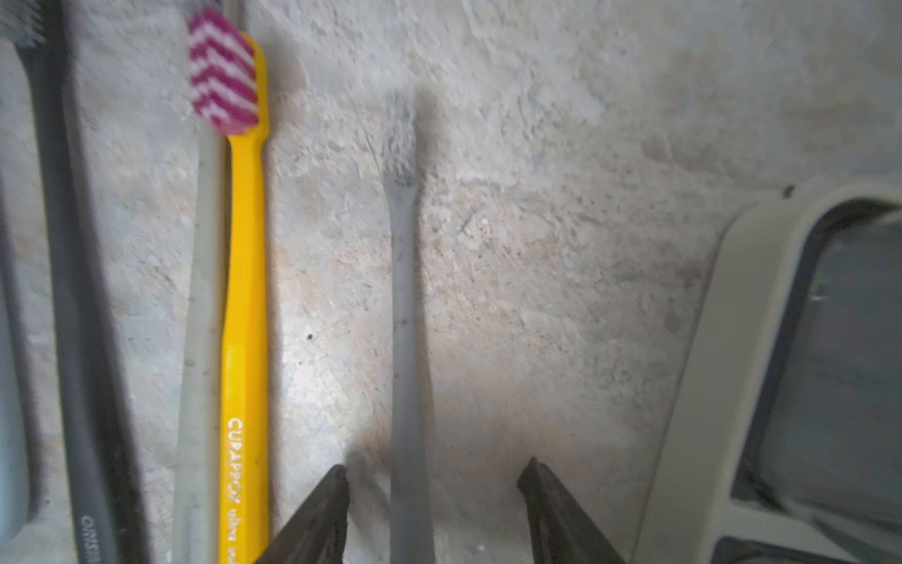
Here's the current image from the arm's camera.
How far to the left or right of where the gripper is pointing is the black toothbrush @ column 101, row 488? Roughly is fine. Reply in plain English.

10 centimetres left, more or less.

Looking at the gripper, is the yellow toothbrush @ column 242, row 482 off to its left or its right? Reply in plain English.

Confirmed: left.

